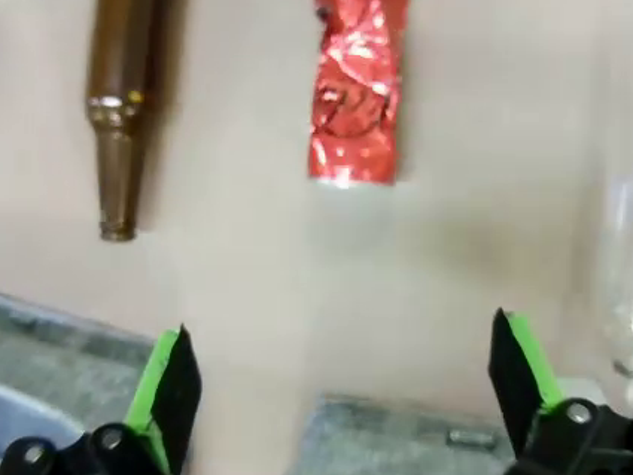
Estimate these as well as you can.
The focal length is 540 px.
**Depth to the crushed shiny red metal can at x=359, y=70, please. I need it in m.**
0.273 m, roughly.

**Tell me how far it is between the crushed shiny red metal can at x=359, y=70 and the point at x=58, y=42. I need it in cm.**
They're about 25.3 cm apart.

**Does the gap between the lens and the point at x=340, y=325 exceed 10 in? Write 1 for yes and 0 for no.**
1

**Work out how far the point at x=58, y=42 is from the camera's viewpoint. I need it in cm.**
Estimated at 37.1 cm.

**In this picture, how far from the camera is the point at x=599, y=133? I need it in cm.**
About 28.1 cm.

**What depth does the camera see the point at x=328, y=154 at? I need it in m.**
Roughly 0.282 m from the viewpoint.

